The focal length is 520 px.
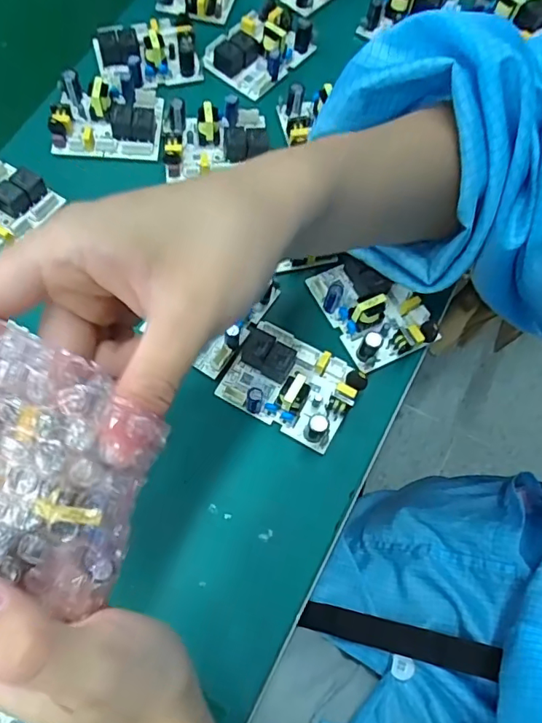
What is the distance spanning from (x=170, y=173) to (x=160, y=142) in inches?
0.92

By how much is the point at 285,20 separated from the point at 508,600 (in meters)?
0.514

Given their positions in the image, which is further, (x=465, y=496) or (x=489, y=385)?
(x=489, y=385)

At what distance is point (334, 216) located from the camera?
243mm

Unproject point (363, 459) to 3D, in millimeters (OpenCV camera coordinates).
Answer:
(58, 63, 326)

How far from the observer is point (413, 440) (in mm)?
1170

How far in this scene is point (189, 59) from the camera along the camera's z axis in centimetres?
44.6

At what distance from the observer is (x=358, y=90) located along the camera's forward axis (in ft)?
1.002

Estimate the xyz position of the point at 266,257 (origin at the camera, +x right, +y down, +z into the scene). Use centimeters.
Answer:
(-0.2, -3.8, 20.1)

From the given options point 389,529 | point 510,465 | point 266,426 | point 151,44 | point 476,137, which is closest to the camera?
point 476,137

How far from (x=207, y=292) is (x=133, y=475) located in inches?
2.67

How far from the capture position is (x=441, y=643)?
0.388 metres

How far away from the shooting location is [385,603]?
0.427 metres

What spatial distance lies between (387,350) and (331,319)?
0.043 m

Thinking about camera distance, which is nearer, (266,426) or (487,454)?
(266,426)

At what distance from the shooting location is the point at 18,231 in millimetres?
362

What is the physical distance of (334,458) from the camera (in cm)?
32.4

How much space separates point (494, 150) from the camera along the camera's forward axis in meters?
0.287

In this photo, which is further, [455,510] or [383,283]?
[455,510]

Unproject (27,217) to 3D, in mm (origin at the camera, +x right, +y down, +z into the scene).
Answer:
(-172, -99, 364)

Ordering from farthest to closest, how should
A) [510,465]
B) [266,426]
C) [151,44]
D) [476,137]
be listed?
[510,465]
[151,44]
[266,426]
[476,137]

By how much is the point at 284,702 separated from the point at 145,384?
1.048ft

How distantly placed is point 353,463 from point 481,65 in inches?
8.47
